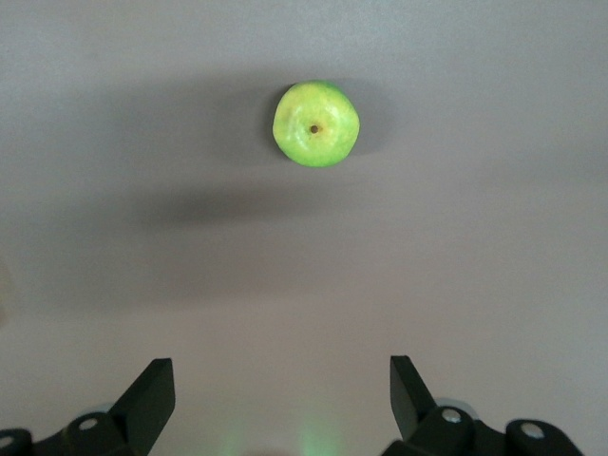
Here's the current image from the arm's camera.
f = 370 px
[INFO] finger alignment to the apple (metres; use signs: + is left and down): (-0.021, -0.133)
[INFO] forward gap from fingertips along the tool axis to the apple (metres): 0.186
